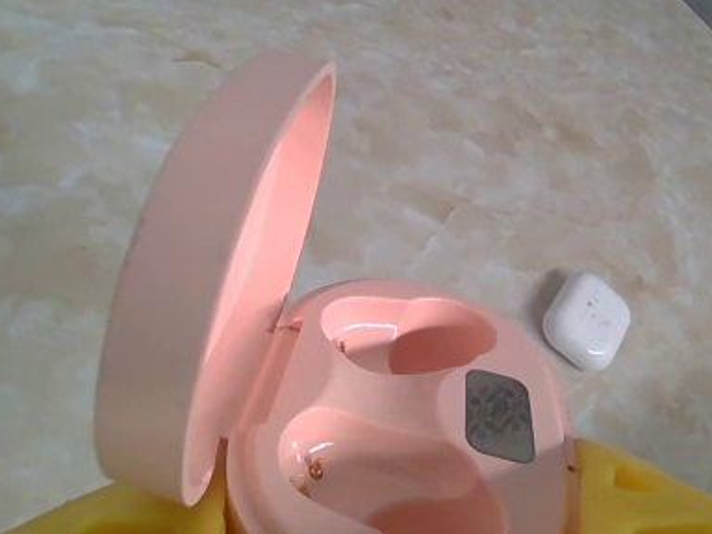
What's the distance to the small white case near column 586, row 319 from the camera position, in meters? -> Looks like 0.403 m.
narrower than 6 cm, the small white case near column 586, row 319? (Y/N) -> Y
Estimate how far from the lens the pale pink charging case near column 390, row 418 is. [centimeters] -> About 8.4 cm from the camera.
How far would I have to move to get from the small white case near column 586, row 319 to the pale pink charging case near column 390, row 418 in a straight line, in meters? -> Best guess: 0.338 m.
